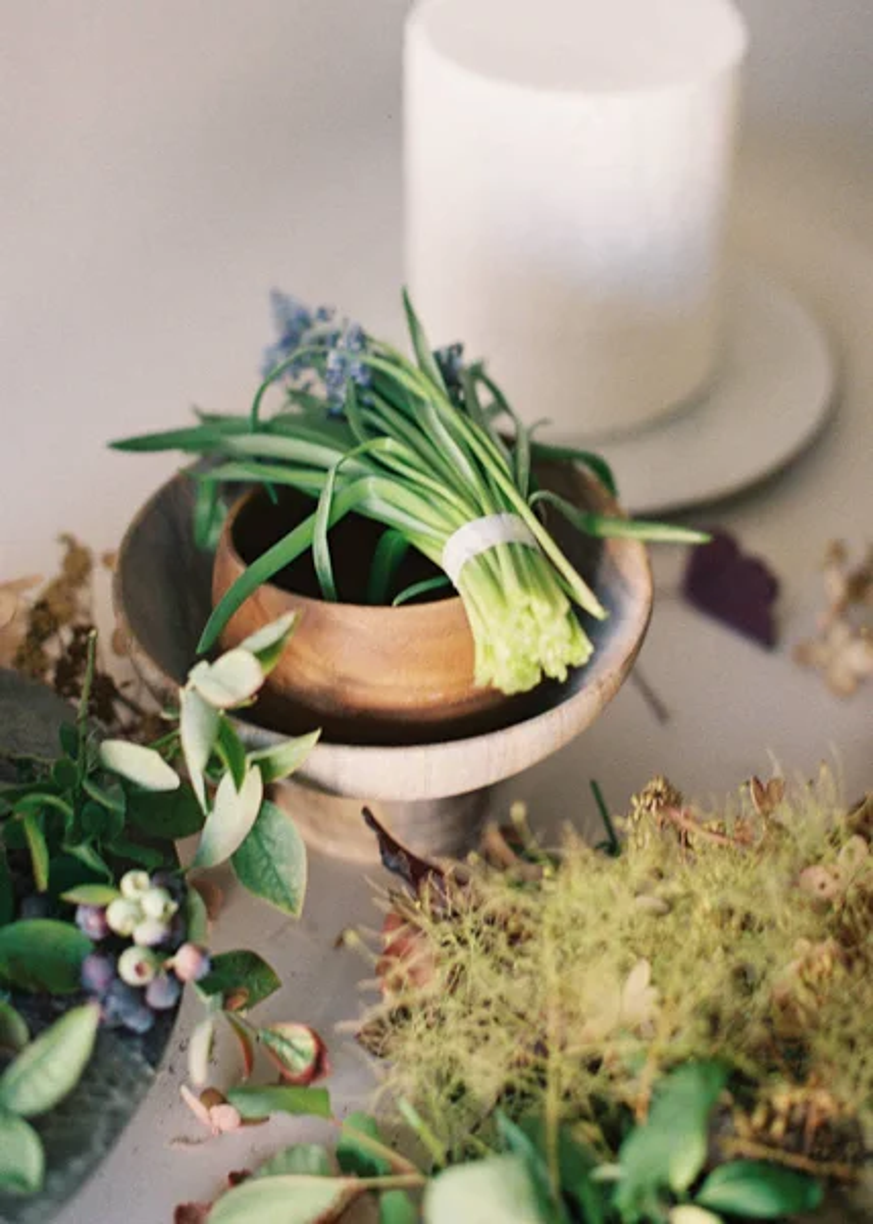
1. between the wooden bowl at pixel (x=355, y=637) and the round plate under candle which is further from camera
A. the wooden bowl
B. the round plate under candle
B.
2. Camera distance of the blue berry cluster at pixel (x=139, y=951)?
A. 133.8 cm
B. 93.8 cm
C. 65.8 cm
C.
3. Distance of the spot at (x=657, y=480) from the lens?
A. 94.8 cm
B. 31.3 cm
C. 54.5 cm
A.
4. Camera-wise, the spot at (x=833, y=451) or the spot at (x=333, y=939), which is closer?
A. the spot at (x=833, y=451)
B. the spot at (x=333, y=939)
B.
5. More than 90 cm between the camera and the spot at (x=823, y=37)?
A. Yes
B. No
A.
